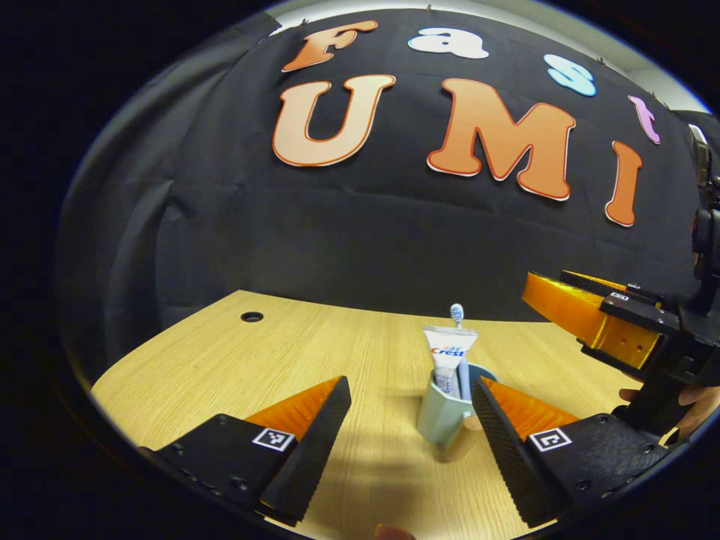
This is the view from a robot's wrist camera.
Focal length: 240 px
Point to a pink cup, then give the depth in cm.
No pink cup in view
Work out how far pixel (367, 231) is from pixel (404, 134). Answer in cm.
28.5
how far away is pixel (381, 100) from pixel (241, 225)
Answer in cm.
53.4
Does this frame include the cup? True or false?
True
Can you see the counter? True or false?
True
